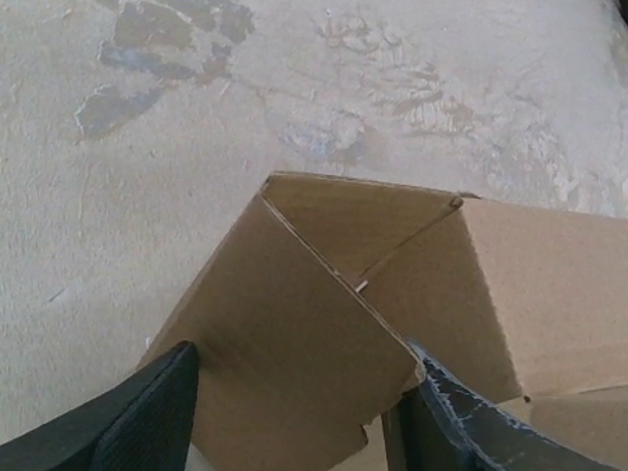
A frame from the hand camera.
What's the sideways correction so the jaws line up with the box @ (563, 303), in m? 0.067 meters to the right, approximately.
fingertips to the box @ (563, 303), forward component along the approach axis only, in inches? About 0.4 inches, forward only.
